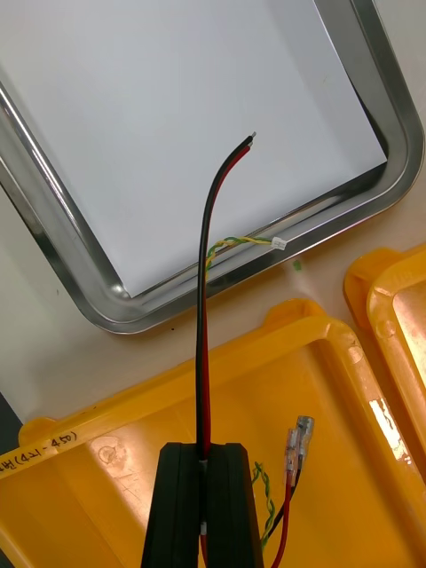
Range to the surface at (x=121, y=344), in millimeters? 296 millimeters
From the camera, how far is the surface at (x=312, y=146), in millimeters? 243 millimeters
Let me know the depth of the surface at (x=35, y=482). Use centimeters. 30.0 centimeters
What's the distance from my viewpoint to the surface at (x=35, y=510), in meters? 0.290 meters
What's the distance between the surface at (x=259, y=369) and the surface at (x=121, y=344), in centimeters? 11.8 centimeters
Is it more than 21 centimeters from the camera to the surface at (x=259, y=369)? Yes
